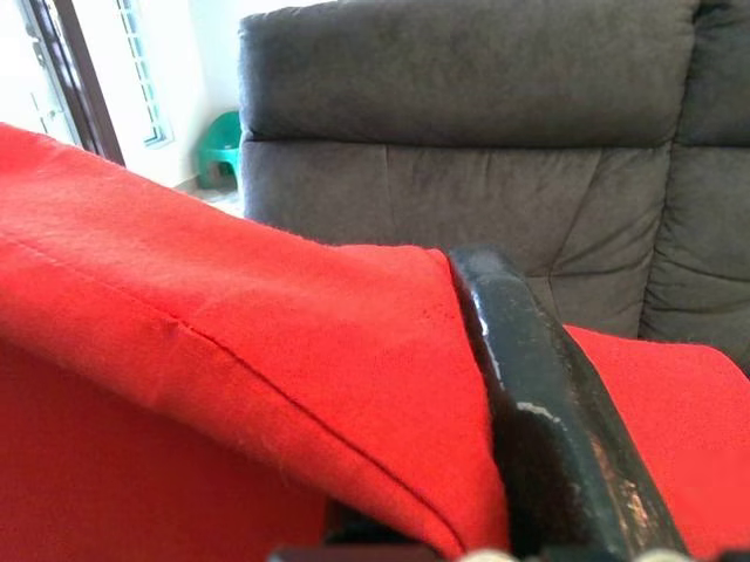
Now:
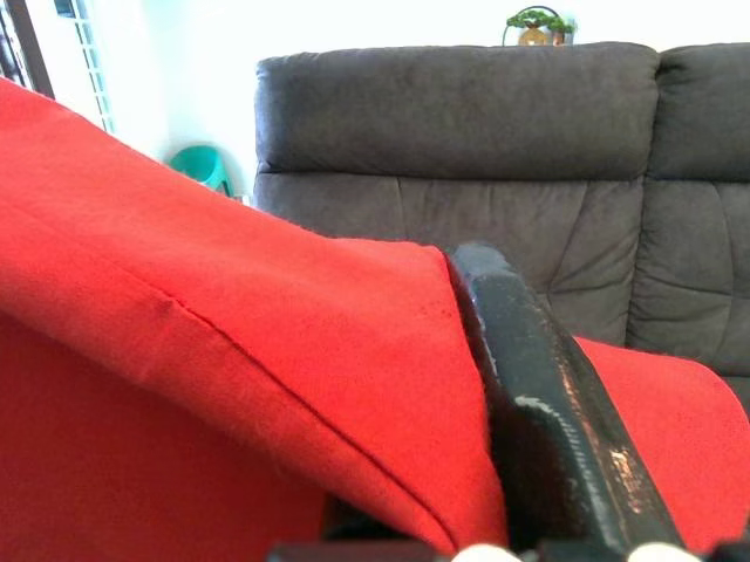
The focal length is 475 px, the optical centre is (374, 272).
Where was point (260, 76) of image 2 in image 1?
[241, 36]
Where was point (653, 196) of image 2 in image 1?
[681, 166]
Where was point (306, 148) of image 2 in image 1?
[287, 113]
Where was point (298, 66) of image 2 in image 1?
[278, 22]
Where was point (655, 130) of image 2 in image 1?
[687, 86]
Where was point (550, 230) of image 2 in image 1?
[553, 205]
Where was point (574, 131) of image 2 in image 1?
[584, 90]
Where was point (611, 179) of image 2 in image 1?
[629, 146]
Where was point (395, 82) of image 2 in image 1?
[379, 37]
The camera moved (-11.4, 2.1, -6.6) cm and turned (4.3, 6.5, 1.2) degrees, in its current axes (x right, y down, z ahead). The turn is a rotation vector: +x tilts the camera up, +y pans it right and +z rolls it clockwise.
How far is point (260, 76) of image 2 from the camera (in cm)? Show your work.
Same point in image 1: (241, 36)
Lens distortion: small
Corrected for the turn = (241, 36) rotated by (-4.3, -6.5, -1.2) degrees = (182, 74)
Disparity in x = 182 − 260 = -78 px
Pixels from centre = 182 − 374 = -192 px
Depth = (focal length × move right − pixels from centre × move ahead) ÷ disparity = (475 × (-11.4) − (-192) × (-6.6)) ÷ (-78) = (-5415 − 1267.2) ÷ (-78) = -6682.2 ÷ (-78) = 85.7 cm
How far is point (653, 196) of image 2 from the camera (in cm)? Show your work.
Same point in image 1: (681, 166)
Lens distortion: small
Corrected for the turn = (681, 166) rotated by (-4.3, -6.5, -1.2) degrees = (604, 203)
Disparity in x = 604 − 653 = -49 px
Pixels from centre = 604 − 374 = 230 px
Depth = (focal length × move right − pixels from centre × move ahead) ÷ disparity = (475 × (-11.4) − 230 × (-6.6)) ÷ (-49) = (-5415 − (-1518)) ÷ (-49) = -3897 ÷ (-49) = 79.5 cm
